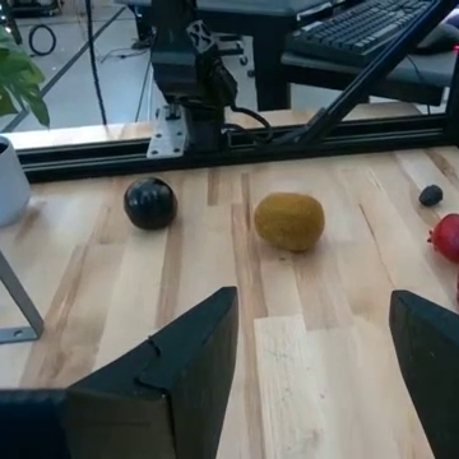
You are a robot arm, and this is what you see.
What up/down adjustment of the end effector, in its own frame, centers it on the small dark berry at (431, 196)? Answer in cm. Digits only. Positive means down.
6.9

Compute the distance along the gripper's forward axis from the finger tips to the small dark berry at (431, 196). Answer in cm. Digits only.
37.2

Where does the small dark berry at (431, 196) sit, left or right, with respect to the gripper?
right

